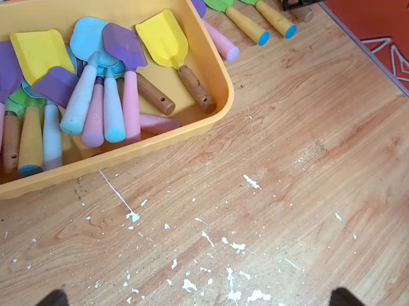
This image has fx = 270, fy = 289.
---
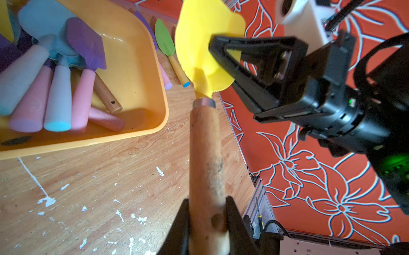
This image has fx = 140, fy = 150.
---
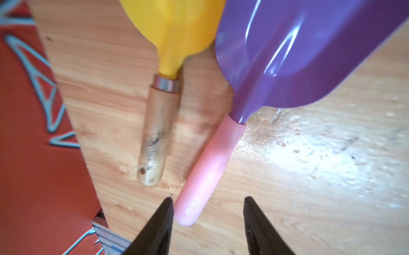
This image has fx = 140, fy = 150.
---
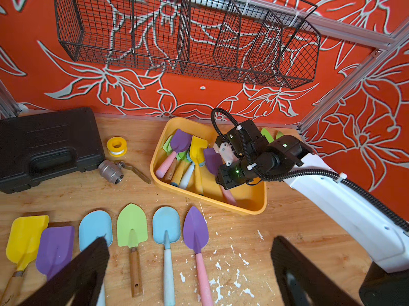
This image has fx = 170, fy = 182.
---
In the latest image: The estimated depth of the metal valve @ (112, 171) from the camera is 47.2 cm.
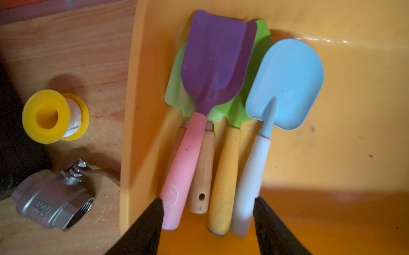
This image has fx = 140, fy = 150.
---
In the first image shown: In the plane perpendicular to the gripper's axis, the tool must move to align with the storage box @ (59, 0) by 19.5 cm to the left and 9.4 cm up.
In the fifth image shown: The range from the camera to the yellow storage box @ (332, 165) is 17.2 cm.
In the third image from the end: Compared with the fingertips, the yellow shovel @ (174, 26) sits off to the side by 2.1 cm to the left.
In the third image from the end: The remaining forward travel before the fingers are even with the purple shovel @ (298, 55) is 2.9 cm.
